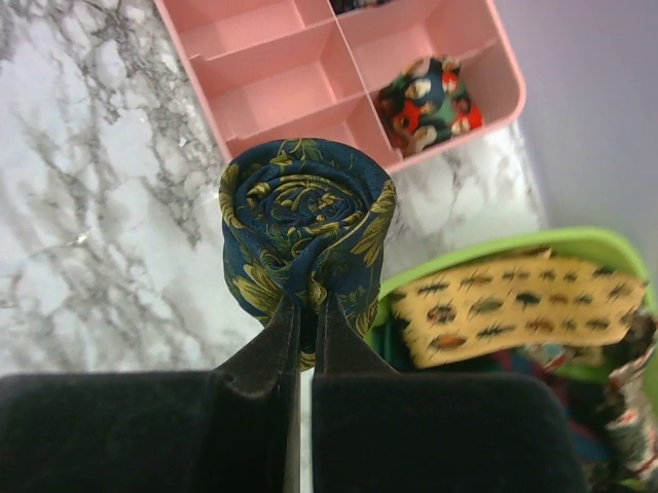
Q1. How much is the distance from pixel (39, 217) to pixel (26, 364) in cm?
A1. ~11.7 centimetres.

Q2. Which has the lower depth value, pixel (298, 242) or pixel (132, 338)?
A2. Pixel (298, 242).

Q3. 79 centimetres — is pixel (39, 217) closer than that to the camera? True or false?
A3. True.

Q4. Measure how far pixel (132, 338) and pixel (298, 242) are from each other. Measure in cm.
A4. ~25.8 centimetres.

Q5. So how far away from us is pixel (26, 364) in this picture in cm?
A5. ~31.4 centimetres.

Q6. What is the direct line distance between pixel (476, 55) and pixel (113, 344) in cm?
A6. ~37.8 centimetres.

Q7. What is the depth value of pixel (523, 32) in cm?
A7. ~35.7 centimetres.

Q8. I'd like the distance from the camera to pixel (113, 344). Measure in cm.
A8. ~32.7 centimetres.

